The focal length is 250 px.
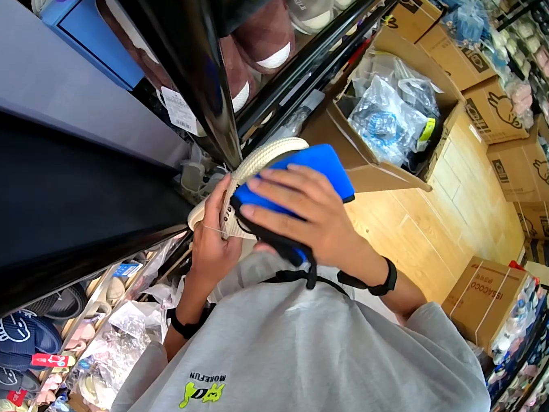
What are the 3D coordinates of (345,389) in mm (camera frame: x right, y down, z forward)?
(83, 188, 202)

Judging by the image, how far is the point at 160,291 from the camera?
2.292ft

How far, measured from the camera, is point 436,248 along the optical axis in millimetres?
1737

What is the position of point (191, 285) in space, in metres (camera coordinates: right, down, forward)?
(-0.129, 0.127, 0.366)

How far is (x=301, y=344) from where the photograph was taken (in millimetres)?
272

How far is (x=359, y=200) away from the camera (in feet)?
5.263

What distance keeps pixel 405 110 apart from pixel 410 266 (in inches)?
51.09

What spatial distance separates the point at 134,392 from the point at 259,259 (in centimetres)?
34.3

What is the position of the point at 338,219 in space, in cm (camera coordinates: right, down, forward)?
(7.4, 1.5, 28.1)

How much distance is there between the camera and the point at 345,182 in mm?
322

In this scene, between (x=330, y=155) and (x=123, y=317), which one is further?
(x=123, y=317)

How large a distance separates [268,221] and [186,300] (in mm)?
222

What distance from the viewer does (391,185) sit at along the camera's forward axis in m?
0.934

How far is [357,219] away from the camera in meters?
1.615

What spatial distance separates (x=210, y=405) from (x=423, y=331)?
32.1 centimetres

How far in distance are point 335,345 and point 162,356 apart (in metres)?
0.279

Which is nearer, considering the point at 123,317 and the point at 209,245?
the point at 209,245

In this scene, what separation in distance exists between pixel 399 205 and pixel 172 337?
5.617 feet

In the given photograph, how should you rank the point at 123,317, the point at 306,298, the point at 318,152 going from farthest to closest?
the point at 123,317 > the point at 306,298 > the point at 318,152

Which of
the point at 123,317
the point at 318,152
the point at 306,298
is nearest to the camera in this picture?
the point at 318,152

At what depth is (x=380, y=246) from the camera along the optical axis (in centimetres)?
164.8

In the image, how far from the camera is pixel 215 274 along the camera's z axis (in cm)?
35.6
